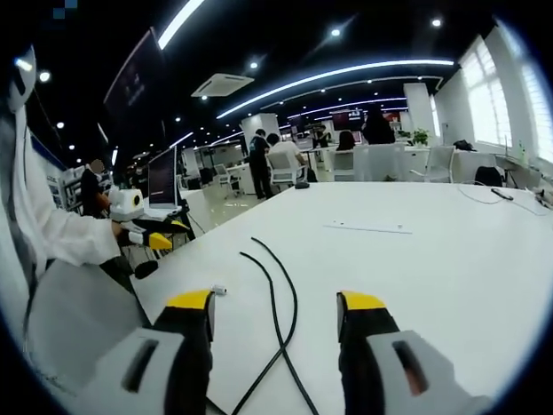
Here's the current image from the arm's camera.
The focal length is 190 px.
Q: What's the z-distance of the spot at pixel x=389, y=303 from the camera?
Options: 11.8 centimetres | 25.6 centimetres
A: 25.6 centimetres
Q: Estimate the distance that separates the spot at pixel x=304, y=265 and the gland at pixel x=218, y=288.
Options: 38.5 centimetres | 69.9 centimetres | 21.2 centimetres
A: 21.2 centimetres
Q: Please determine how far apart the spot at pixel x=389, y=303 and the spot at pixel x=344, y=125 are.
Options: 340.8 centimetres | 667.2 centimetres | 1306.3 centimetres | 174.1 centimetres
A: 340.8 centimetres
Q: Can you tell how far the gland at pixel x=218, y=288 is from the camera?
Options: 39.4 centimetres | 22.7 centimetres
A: 39.4 centimetres
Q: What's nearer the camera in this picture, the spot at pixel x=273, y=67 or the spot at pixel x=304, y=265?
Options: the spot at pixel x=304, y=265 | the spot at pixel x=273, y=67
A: the spot at pixel x=304, y=265
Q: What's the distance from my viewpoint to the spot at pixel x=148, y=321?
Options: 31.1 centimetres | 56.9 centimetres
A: 31.1 centimetres
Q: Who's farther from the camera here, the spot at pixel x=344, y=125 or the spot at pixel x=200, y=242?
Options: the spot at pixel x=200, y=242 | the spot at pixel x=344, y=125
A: the spot at pixel x=344, y=125
